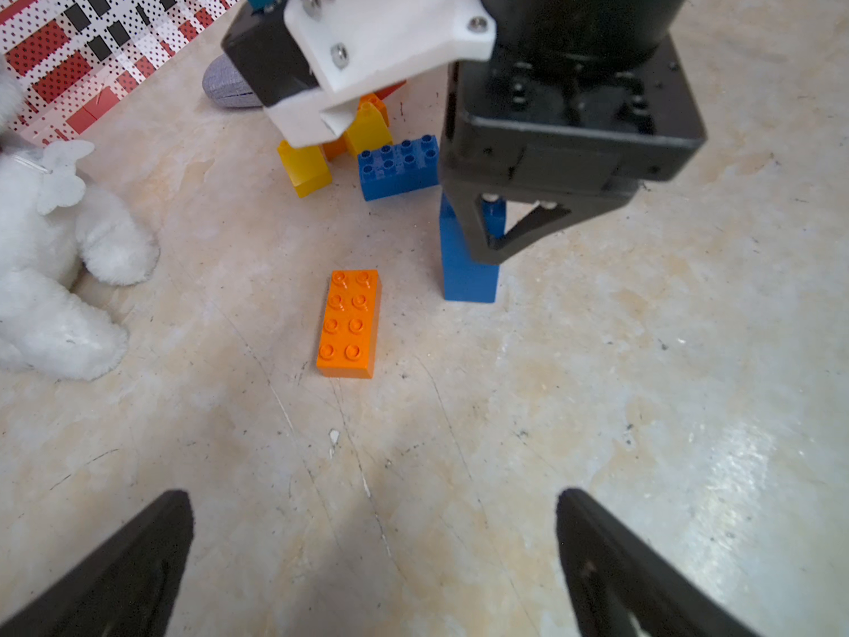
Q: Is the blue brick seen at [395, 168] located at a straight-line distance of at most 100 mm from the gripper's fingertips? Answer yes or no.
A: no
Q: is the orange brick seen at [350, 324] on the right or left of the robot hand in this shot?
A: left
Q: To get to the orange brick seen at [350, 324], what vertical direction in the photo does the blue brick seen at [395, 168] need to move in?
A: down
